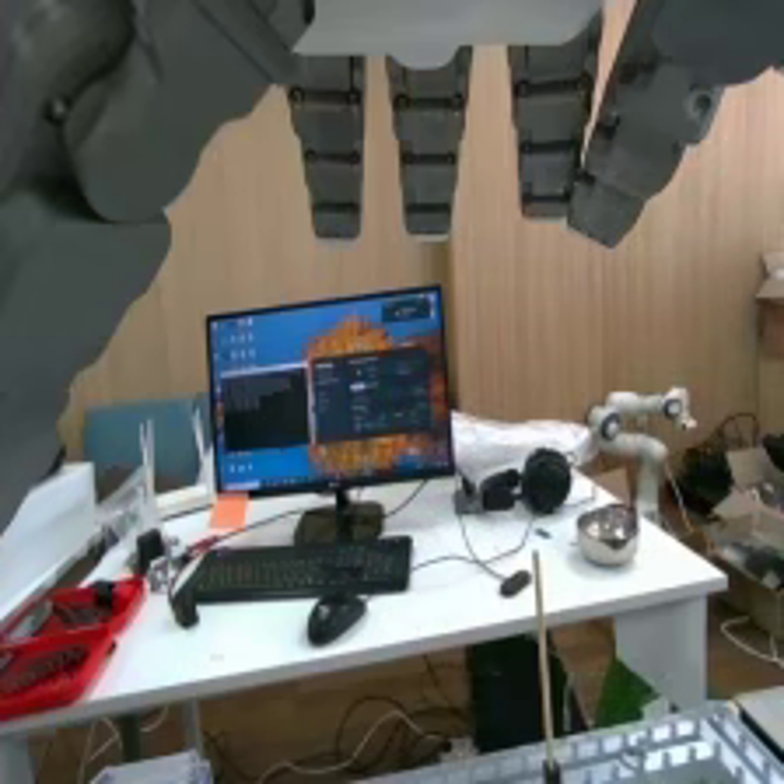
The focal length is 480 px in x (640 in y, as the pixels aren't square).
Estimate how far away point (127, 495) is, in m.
1.117
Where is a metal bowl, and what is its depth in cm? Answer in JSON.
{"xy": [607, 533], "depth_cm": 85.9}
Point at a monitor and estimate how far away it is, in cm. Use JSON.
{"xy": [337, 397], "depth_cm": 109.2}
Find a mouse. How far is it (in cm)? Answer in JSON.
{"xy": [334, 617], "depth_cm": 75.8}
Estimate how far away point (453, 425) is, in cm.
115.9
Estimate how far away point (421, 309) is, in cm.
108.7
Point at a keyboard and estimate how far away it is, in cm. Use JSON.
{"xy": [379, 565], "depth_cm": 91.7}
